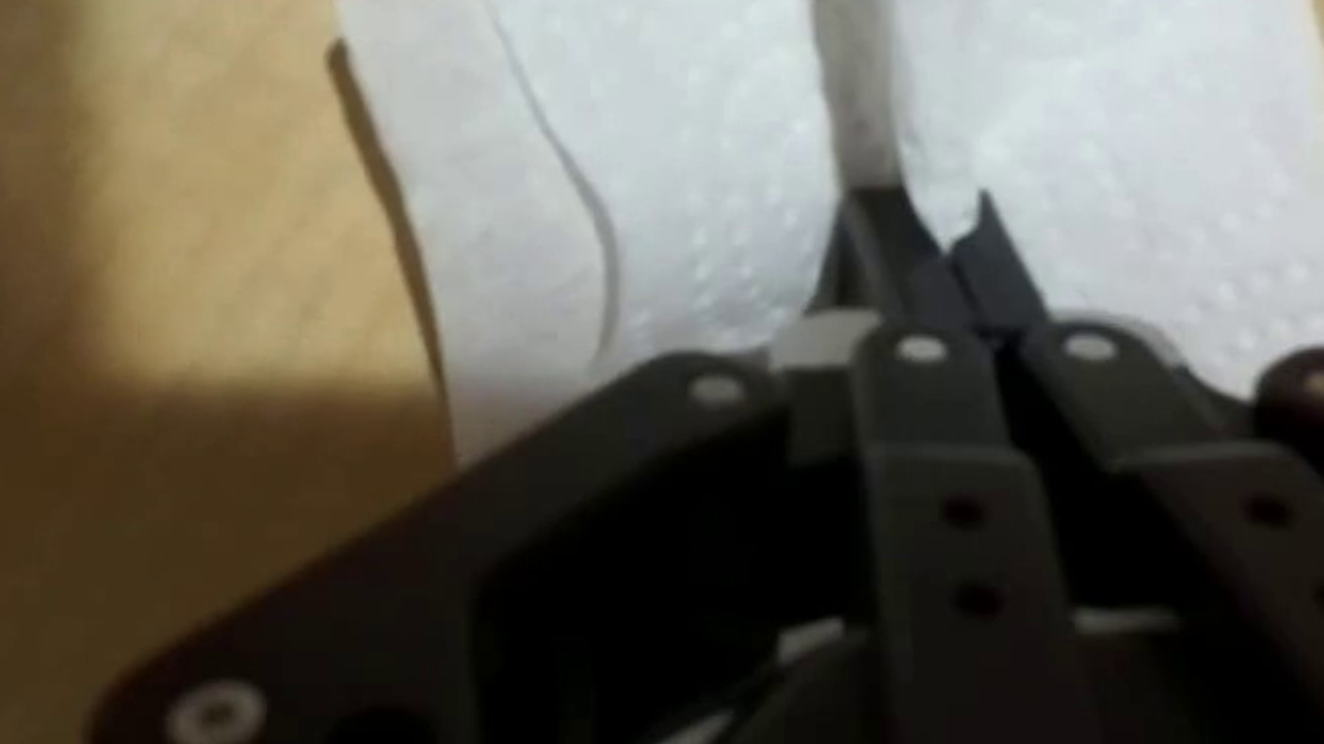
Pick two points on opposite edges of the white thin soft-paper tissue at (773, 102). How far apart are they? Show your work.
Physical span ≈ 10.7 cm
Edges: (391, 162), (1314, 18)
Span in pixels = √((1314 − 391)² + (162 − 18)²) = 934 px
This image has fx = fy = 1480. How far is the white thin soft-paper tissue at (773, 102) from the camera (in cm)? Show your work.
Distance from the camera = focal length × physical span ÷ span in pixels = 1480 × 10.7 ÷ 934 = 17.0 cm
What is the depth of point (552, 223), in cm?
16.6
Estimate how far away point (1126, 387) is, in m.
0.122
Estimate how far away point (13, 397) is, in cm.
15.5
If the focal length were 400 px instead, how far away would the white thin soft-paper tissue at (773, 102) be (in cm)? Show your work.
Distance from the camera = focal length × physical span ÷ span in pixels = 400 × 10.7 ÷ 934 = 4.6 cm
